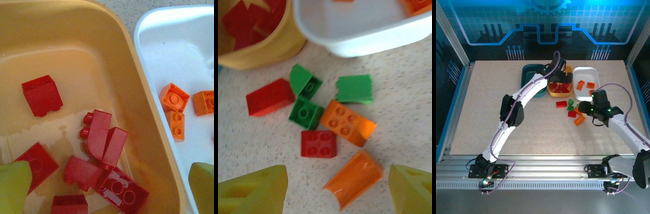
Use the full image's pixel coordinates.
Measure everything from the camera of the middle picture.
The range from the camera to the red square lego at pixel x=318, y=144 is 0.20 m.
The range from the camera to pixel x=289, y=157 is 0.24 m.
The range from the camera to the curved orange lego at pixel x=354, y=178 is 0.18 m.
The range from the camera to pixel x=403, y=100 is 0.19 m.
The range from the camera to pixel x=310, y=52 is 0.25 m.
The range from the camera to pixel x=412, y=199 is 0.07 m.
